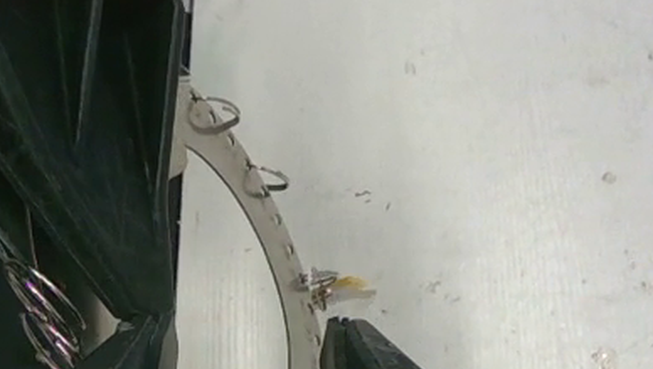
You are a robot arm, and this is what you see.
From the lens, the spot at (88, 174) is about 142 mm away.
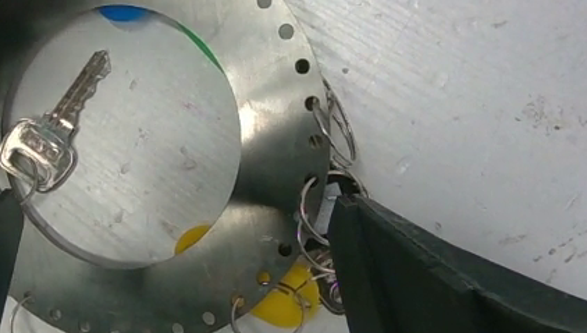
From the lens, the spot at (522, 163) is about 195 mm away.
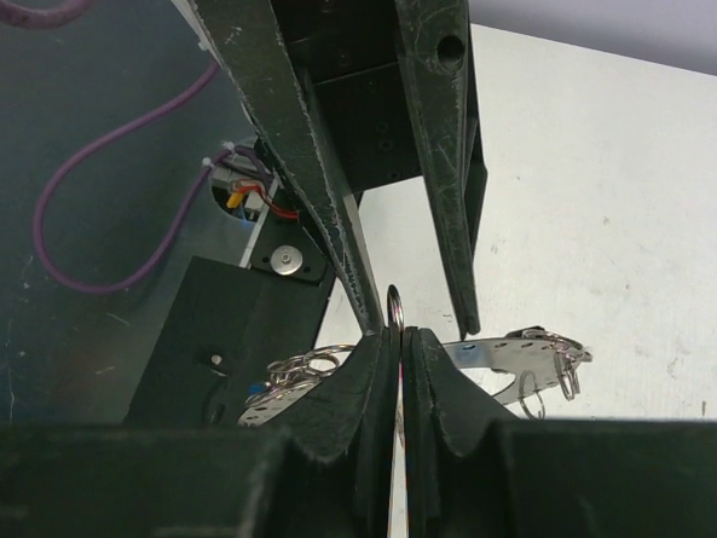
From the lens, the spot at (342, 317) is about 478 mm away.
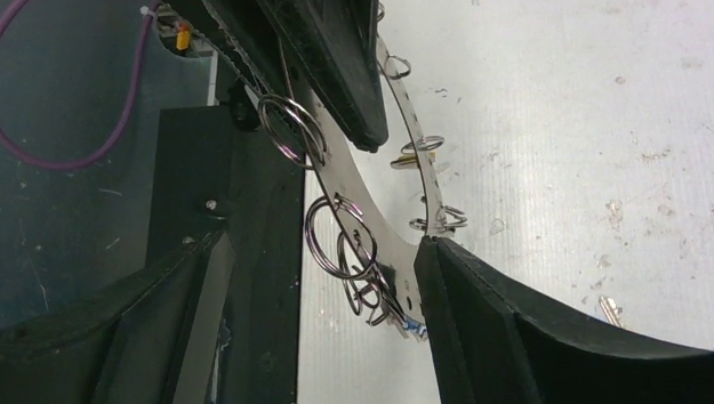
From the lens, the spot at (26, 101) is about 456 mm away.
